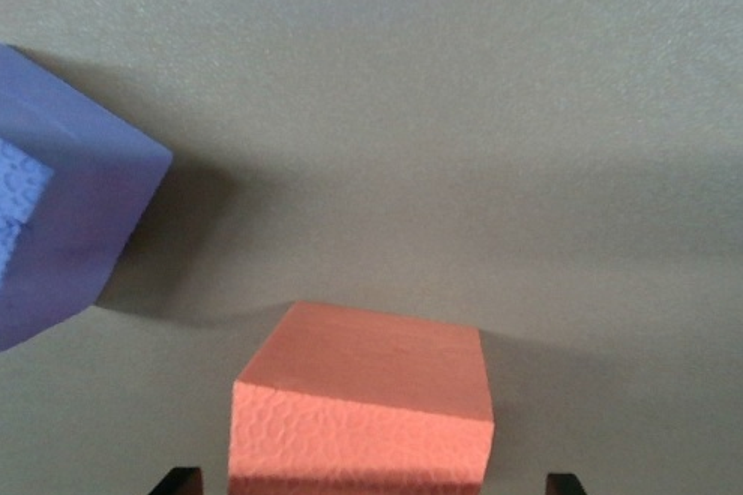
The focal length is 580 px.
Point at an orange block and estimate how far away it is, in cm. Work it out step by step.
Pixel: (360, 477)
Endpoints: (229, 441), (483, 481)
Size in the image = √((483 − 229)² + (481 − 441)²) = 257 px
Real size ≈ 5.8 cm
Depth = focal length × real size / size in the image = 580 × 5.8 / 257 = 13.1 cm
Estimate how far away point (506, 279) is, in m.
0.18
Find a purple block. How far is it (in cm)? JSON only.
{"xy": [17, 254], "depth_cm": 12.6}
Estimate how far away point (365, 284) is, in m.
0.19
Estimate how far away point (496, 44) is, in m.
0.17
